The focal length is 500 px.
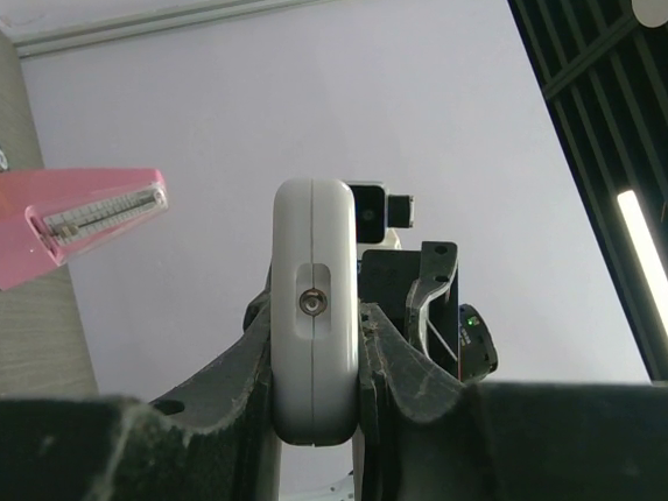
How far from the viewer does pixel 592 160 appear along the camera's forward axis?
2.516m

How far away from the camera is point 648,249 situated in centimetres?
223.6

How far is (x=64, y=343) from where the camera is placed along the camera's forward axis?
2.256 ft

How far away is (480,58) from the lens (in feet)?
3.252

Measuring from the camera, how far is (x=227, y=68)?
3.026 feet

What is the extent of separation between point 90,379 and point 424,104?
0.746 m

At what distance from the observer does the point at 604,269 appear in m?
0.946

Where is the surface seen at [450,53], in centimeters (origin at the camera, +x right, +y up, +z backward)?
(22.9, 38.8, -98.5)

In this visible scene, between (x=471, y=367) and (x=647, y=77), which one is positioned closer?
(x=471, y=367)

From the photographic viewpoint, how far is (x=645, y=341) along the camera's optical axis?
7.846 ft

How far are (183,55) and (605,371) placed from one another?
0.963 m

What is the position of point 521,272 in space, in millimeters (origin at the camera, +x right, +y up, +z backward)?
(347, -40, -929)

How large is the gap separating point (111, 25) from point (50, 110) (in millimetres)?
183

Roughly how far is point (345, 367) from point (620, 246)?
2.735 m

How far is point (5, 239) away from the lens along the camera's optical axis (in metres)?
0.510

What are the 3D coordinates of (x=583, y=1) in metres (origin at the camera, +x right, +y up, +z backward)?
(1.138, 1.135, -2.277)

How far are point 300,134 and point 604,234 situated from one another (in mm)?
2122

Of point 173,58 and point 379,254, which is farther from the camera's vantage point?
point 173,58

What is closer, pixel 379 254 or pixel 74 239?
pixel 379 254

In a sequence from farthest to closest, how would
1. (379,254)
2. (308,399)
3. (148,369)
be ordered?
(148,369) > (379,254) > (308,399)

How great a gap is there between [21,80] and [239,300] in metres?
0.498

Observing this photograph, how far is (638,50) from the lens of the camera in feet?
6.652

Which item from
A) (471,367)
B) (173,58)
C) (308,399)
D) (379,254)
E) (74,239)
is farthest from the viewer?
(173,58)
